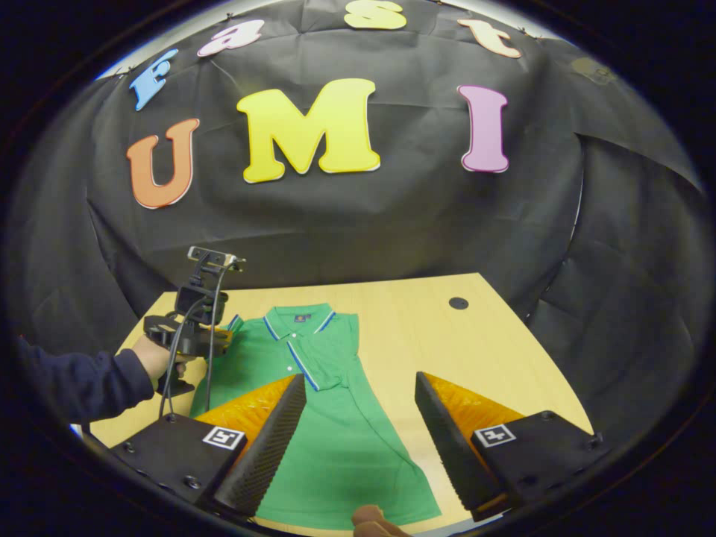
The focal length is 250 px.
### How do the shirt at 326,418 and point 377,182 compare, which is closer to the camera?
The closer one is the shirt at 326,418.

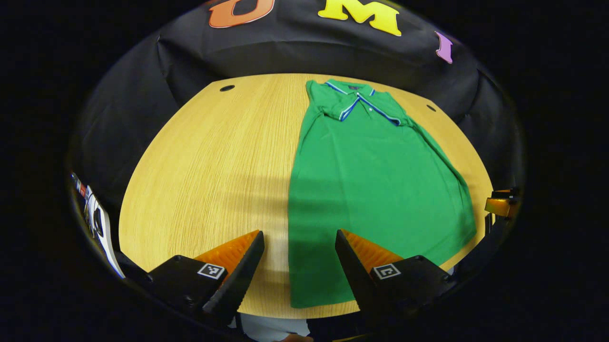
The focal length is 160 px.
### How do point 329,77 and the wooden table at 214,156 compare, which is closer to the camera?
The closer one is the wooden table at 214,156.

